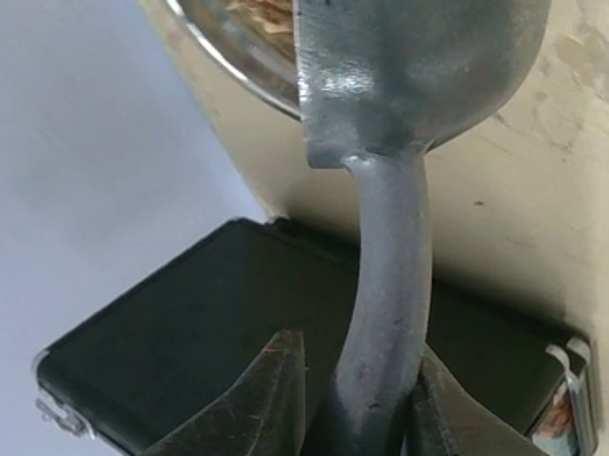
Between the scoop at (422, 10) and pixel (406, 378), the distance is 0.057 meters.
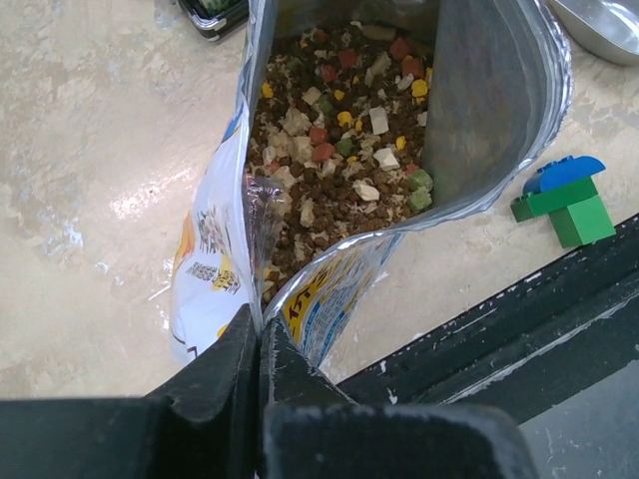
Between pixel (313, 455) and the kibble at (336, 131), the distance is 0.381 meters.
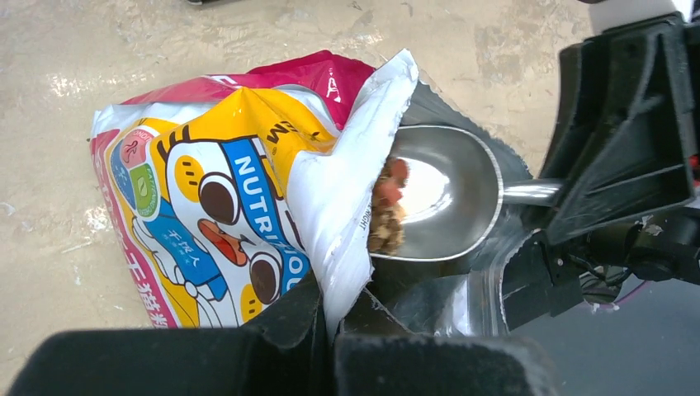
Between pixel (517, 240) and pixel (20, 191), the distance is 0.425 meters.
